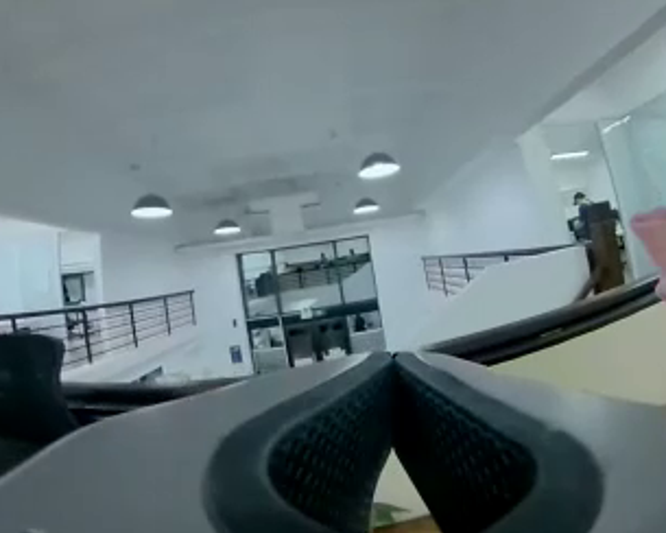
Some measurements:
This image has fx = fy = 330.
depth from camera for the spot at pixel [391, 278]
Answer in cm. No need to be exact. 609
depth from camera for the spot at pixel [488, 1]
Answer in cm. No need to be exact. 235
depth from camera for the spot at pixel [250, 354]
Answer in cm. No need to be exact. 681
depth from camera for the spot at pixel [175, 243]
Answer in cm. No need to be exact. 637
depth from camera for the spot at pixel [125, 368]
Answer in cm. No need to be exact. 470
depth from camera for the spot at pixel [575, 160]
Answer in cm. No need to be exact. 342
